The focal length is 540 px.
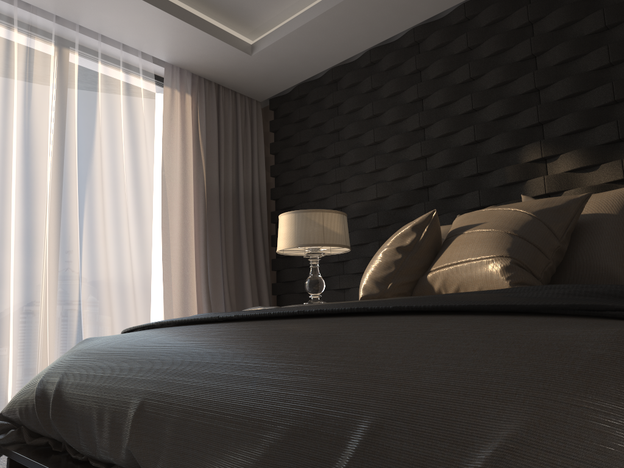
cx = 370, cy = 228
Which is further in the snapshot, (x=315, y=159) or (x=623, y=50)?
(x=315, y=159)

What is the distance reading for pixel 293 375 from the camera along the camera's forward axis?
0.86m

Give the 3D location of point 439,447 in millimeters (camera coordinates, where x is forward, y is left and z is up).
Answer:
(626, -79, -256)

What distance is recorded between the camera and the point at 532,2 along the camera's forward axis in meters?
3.06

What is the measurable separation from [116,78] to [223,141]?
0.92m

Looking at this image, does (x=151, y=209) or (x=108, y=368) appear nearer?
(x=108, y=368)

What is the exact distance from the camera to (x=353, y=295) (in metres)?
3.76

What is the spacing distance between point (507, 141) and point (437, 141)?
1.68 ft

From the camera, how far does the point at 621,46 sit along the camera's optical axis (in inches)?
105

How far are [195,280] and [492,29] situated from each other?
8.52 feet

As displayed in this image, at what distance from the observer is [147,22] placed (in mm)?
3411

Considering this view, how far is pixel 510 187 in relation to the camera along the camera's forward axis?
304 cm

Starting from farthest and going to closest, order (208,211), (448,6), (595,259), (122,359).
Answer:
1. (208,211)
2. (448,6)
3. (595,259)
4. (122,359)

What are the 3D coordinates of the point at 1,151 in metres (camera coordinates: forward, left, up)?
(2.96, 2.04, 0.43)

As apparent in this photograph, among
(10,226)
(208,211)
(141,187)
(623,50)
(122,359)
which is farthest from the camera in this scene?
(208,211)

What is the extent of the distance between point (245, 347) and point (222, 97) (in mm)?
3713

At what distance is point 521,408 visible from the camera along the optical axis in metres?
0.60

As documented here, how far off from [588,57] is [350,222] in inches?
73.8

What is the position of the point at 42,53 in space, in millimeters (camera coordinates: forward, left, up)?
(3209, 1962, 1046)

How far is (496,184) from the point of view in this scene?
3083mm

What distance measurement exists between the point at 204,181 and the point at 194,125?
45 centimetres

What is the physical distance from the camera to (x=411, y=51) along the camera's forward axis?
143 inches

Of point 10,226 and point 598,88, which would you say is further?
point 10,226
